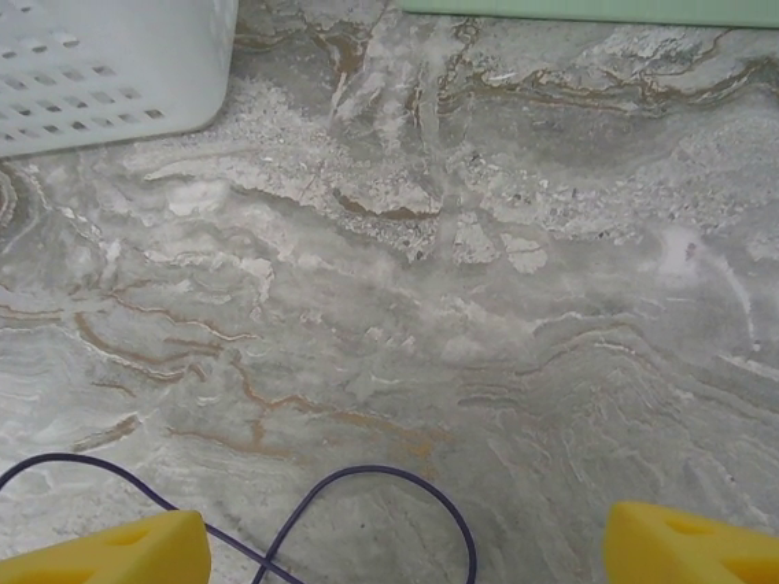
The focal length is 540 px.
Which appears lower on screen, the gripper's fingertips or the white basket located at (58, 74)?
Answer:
the gripper's fingertips
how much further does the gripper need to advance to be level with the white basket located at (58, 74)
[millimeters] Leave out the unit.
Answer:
116
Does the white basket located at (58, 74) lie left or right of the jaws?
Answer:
left
